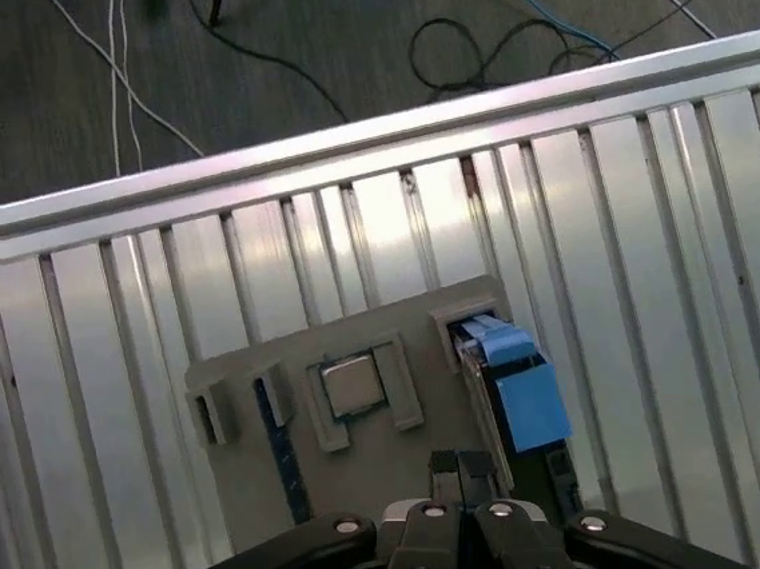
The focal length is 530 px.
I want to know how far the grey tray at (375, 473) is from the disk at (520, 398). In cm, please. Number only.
17.9
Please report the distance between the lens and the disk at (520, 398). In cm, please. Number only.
18.3
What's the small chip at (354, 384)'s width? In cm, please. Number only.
3.2
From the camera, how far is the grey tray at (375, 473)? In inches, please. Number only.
13.0
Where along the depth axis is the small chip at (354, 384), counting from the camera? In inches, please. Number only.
12.7
